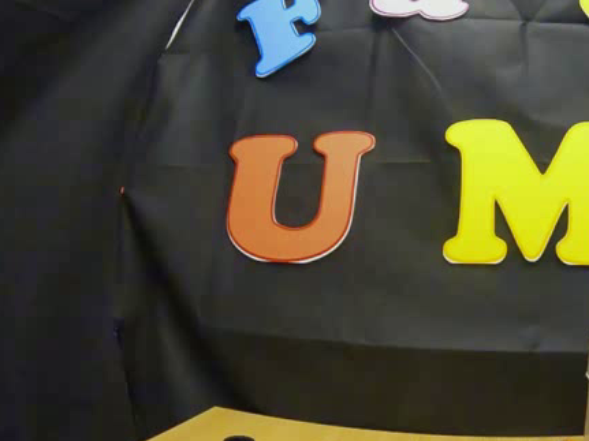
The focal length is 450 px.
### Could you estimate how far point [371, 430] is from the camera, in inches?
Around 26.7 in

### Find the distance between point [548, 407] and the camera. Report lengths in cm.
Around 56.8 cm

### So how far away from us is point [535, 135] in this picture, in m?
Around 0.680 m

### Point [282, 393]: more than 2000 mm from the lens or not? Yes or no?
No

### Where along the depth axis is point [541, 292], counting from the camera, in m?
Around 0.620 m

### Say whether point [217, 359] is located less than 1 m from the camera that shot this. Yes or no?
Yes

